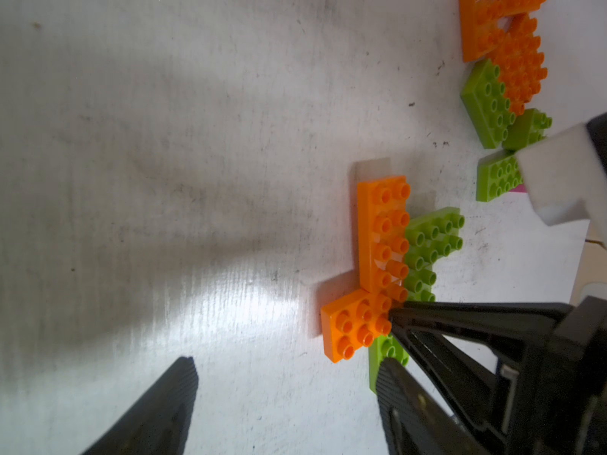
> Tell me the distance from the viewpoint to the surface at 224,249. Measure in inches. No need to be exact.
5in.
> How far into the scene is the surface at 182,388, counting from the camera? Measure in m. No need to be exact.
0.08m.
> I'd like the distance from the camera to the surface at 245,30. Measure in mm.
110mm.
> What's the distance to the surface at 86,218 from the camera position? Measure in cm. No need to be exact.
9cm.
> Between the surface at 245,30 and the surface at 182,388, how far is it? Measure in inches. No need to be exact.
5in.
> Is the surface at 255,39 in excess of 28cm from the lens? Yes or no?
No.
